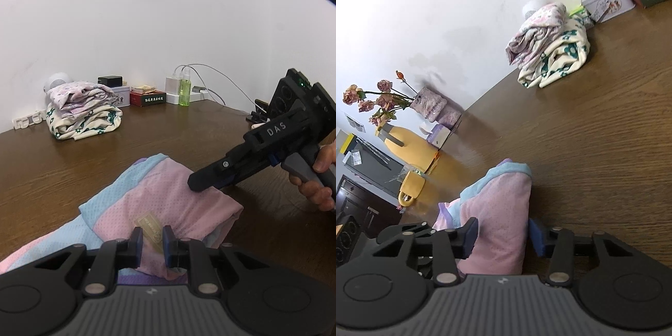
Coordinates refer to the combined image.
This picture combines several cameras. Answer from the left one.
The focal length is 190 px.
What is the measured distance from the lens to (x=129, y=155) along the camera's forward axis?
303 millimetres

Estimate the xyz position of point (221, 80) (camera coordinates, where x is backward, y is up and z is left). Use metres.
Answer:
(-0.855, 0.436, -0.267)

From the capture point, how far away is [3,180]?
8.78 inches

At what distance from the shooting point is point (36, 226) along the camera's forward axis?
0.166m

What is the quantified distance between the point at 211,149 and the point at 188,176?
0.547 ft

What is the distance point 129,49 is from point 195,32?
1.028ft

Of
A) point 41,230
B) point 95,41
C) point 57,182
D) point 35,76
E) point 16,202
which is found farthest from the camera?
point 95,41

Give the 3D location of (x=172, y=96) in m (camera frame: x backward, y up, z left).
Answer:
(-0.604, 0.234, -0.018)

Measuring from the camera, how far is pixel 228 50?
0.791 metres

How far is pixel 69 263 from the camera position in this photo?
6.7 centimetres

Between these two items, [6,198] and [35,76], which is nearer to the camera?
[6,198]

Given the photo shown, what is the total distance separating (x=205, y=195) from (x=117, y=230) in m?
0.090

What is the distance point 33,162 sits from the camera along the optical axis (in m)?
0.271

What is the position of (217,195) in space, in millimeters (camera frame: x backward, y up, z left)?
(-190, -27, -50)

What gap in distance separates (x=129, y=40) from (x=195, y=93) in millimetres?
304

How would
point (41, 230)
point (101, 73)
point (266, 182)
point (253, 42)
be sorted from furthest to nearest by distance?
1. point (253, 42)
2. point (101, 73)
3. point (266, 182)
4. point (41, 230)

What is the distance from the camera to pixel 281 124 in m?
0.147

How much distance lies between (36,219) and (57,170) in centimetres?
9.8

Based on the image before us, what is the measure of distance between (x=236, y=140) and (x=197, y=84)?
459mm

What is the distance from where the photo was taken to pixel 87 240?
0.153 m

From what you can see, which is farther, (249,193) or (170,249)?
(249,193)

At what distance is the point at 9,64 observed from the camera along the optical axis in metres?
0.331

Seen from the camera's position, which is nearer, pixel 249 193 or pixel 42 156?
pixel 249 193
